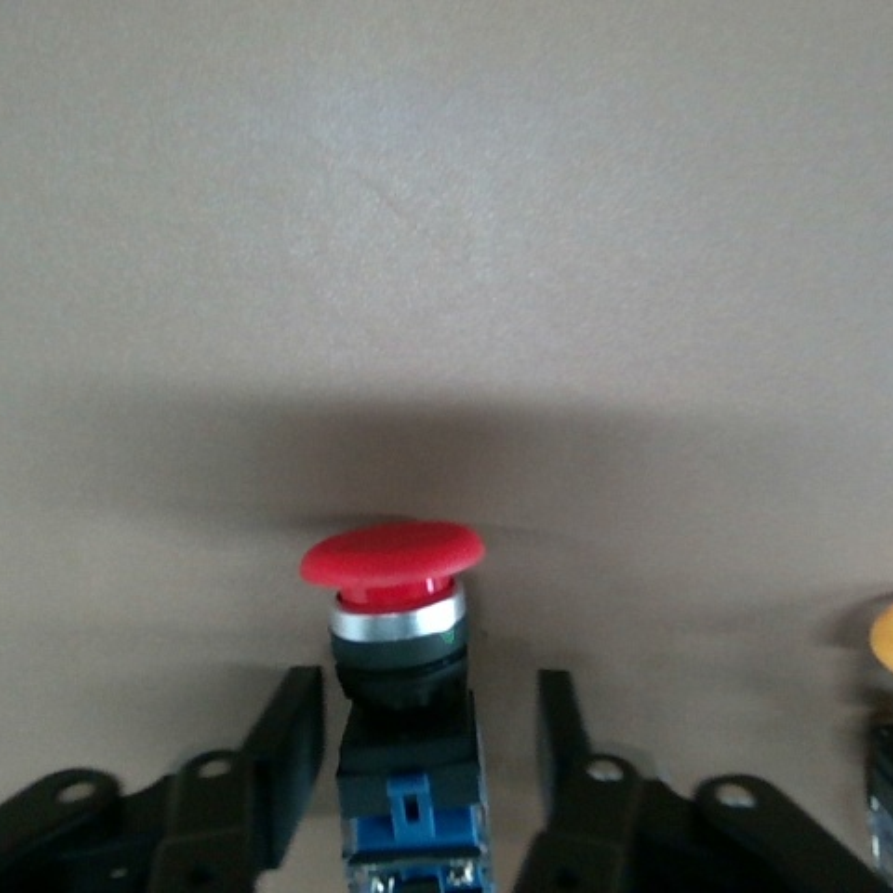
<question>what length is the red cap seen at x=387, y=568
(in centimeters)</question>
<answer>roughly 4.0 cm</answer>
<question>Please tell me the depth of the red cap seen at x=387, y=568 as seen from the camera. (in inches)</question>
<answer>roughly 6.0 in</answer>
